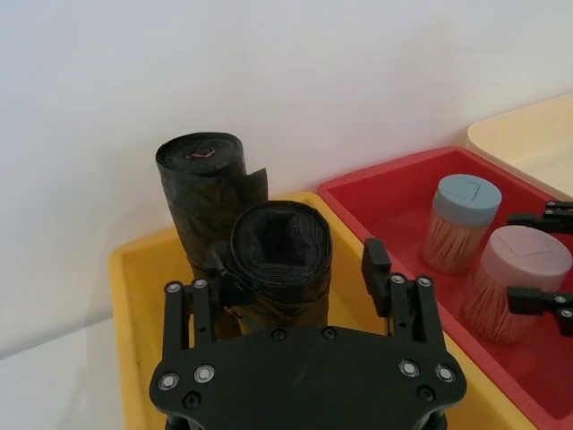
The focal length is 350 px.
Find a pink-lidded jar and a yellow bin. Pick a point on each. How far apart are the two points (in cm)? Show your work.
Pink-lidded jar: pixel (522, 255), depth ≈ 23.9 cm
Yellow bin: pixel (141, 266), depth ≈ 28.5 cm
Difference across the image ≈ 27.9 cm
Depth difference = 28.5 - 23.9 = 4.6 cm
Straight-line distance = sqrt(difference across the image^2 + depth difference^2) = sqrt(27.9^2 + 4.6^2) = 28.3 cm
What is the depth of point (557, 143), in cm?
50.2
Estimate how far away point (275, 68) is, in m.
0.263
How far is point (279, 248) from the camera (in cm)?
15.3
